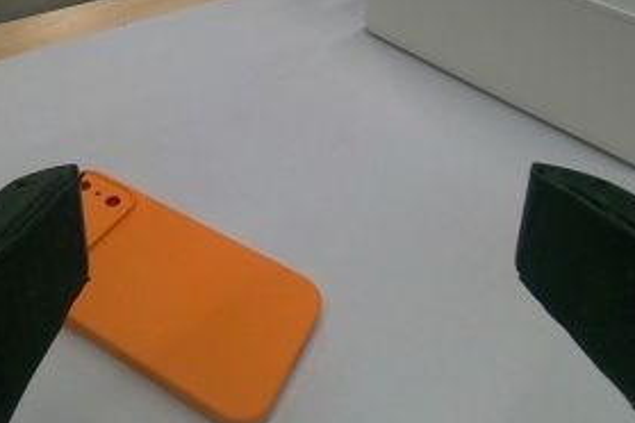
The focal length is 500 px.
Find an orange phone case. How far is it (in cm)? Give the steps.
Location: (194, 308)
Edges: (139, 366), (209, 230)
Size in pixels = sqrt((209 - 139)^2 + (366 - 230)^2) = 153 px
True size ≈ 7.2 cm
Distance = focal length * true size / size in pixels = 500 * 7.2 / 153 = 23.5 cm
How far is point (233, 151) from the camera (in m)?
0.314
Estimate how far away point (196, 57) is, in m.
0.395
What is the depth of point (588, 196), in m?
0.077
